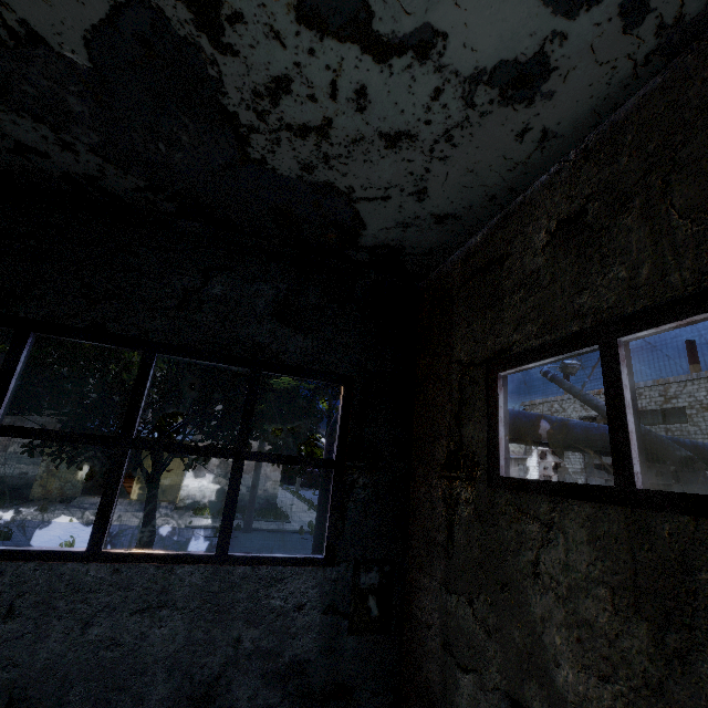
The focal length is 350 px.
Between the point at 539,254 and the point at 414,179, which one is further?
the point at 414,179

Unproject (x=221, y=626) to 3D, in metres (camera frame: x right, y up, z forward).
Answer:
(-1.47, -3.04, 3.95)

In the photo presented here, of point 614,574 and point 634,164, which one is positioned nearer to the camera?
point 614,574

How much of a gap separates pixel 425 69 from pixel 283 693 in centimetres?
633

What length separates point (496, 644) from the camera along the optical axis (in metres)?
3.12

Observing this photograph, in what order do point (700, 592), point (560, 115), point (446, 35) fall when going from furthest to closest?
1. point (560, 115)
2. point (446, 35)
3. point (700, 592)

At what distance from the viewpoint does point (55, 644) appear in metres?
3.49

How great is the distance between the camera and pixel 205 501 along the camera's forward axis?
78.4 feet

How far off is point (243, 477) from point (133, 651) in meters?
22.8

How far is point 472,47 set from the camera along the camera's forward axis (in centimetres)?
264

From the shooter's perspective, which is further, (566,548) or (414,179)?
(414,179)

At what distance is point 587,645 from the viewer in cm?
240

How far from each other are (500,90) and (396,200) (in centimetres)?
153

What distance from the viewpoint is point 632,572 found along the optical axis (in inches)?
87.8

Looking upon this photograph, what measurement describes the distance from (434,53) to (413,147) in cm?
84

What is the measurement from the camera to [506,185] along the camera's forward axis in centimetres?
384

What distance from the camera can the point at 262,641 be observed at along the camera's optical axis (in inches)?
159

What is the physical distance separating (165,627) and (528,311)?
5033 millimetres

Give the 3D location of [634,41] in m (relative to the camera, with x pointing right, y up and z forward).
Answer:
(1.99, 2.21, 2.51)

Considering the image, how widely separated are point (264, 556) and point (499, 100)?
17.4ft

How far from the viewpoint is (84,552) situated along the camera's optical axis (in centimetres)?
376

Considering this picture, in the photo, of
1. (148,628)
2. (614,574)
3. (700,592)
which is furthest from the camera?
(148,628)

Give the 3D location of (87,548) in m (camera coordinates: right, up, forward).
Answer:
(-2.84, -2.07, 3.78)
